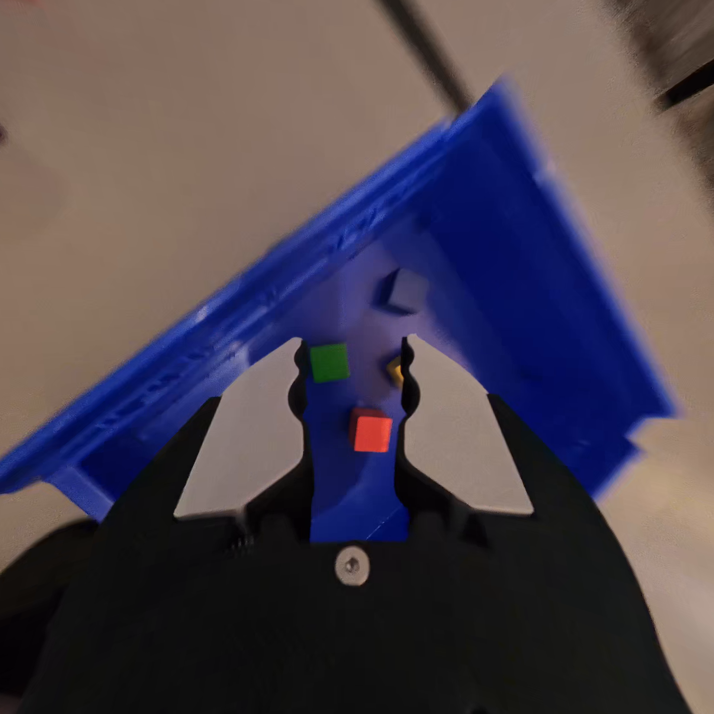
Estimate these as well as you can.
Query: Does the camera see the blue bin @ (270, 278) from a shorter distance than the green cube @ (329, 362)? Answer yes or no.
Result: Yes.
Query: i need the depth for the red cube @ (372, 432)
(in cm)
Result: Approx. 21.6cm.
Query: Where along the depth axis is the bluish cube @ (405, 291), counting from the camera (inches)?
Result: Approx. 8.5in.
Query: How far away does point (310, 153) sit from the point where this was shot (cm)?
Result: Approx. 21.9cm.
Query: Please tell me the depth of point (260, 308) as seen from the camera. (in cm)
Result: Approx. 16.4cm.
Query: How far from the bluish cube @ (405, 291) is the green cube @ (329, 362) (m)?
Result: Approx. 0.075m.
